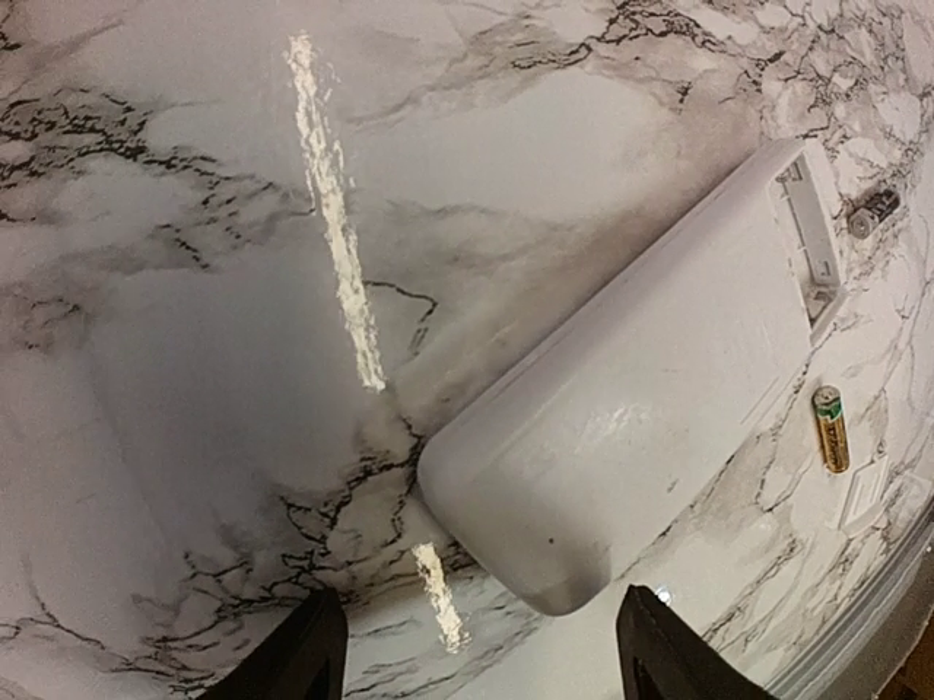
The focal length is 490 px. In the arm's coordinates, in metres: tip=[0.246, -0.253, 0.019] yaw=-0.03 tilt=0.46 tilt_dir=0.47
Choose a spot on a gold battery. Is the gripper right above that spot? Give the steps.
Gold battery: at (828, 404)
Where the gripper would land: (457, 579)
Gap right in the picture ≈ 0.138 m
Gap up in the picture ≈ 0.022 m
Picture right, in the arm's axes = (cos(yaw), sin(yaw)) = (cos(-0.03), sin(-0.03)) = (1.000, -0.030)
Picture up, in the arm's axes = (-sin(yaw), cos(yaw)) = (0.030, 1.000)
Move = gap right · picture right + gap up · picture up = 0.138 · (1.000, -0.030) + 0.022 · (0.030, 1.000) = (0.139, 0.018) m
Goal = tip + move = (0.246, -0.253) + (0.139, 0.018) = (0.385, -0.235) m
Distance to move = √(0.139² + 0.018²) = 0.140 m
Lined up (within 0.02 m)? 0.140 ≥ 0.02, so no
